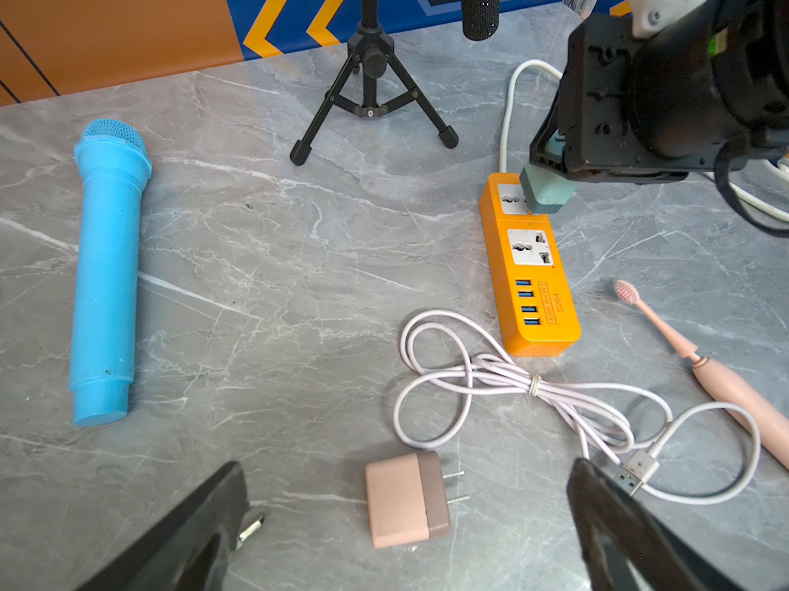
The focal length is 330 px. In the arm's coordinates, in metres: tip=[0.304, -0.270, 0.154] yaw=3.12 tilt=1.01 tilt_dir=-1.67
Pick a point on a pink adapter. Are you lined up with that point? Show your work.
Pink adapter: pixel (407, 498)
Where the gripper would land if it went straight down: (386, 488)
Error right in the image ≈ 0.013 m
Error up in the image ≈ -0.005 m
Image right, in the arm's axes = (cos(yaw), sin(yaw)) = (cos(3.12), sin(3.12)) = (-1.000, 0.022)
Image up, in the arm's axes = (-sin(yaw), cos(yaw)) = (-0.022, -1.000)
Move = error right · image right + error up · image up = 0.013 · (-1.000, 0.022) + (-0.005) · (-0.022, -1.000) = (-0.013, 0.005) m
Goal = tip + move = (0.304, -0.270) + (-0.013, 0.005) = (0.291, -0.265) m
Distance to move = √((-0.013)² + 0.005²) = 0.014 m
Lined up (within 0.02 m)? 0.014 < 0.02, so yes
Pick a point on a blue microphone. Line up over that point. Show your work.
Blue microphone: pixel (105, 266)
Where the gripper would land if it went straight down: (386, 488)
Error right in the image ≈ -0.200 m
Error up in the image ≈ 0.126 m
Image right, in the arm's axes = (cos(yaw), sin(yaw)) = (cos(3.12), sin(3.12)) = (-1.000, 0.022)
Image up, in the arm's axes = (-sin(yaw), cos(yaw)) = (-0.022, -1.000)
Move = error right · image right + error up · image up = -0.200 · (-1.000, 0.022) + 0.126 · (-0.022, -1.000) = (0.197, -0.130) m
Goal = tip + move = (0.304, -0.270) + (0.197, -0.130) = (0.501, -0.400) m
Distance to move = √(0.197² + (-0.130)²) = 0.236 m
Lined up already (within 0.02 m)? 0.236 ≥ 0.02, so no
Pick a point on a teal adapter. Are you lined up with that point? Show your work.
Teal adapter: pixel (545, 192)
Where the gripper would land if it went straight down: (386, 488)
Error right in the image ≈ 0.111 m
Error up in the image ≈ 0.183 m
Image right, in the arm's axes = (cos(yaw), sin(yaw)) = (cos(3.12), sin(3.12)) = (-1.000, 0.022)
Image up, in the arm's axes = (-sin(yaw), cos(yaw)) = (-0.022, -1.000)
Move = error right · image right + error up · image up = 0.111 · (-1.000, 0.022) + 0.183 · (-0.022, -1.000) = (-0.115, -0.181) m
Goal = tip + move = (0.304, -0.270) + (-0.115, -0.181) = (0.189, -0.451) m
Distance to move = √((-0.115)² + (-0.181)²) = 0.214 m
Lined up (within 0.02 m)? 0.214 ≥ 0.02, so no
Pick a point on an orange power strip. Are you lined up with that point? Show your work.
Orange power strip: pixel (514, 338)
Where the gripper would land if it went straight down: (386, 488)
Error right in the image ≈ 0.094 m
Error up in the image ≈ 0.093 m
Image right, in the arm's axes = (cos(yaw), sin(yaw)) = (cos(3.12), sin(3.12)) = (-1.000, 0.022)
Image up, in the arm's axes = (-sin(yaw), cos(yaw)) = (-0.022, -1.000)
Move = error right · image right + error up · image up = 0.094 · (-1.000, 0.022) + 0.093 · (-0.022, -1.000) = (-0.096, -0.091) m
Goal = tip + move = (0.304, -0.270) + (-0.096, -0.091) = (0.208, -0.361) m
Distance to move = √((-0.096)² + (-0.091)²) = 0.132 m
Lined up (within 0.02 m)? 0.132 ≥ 0.02, so no
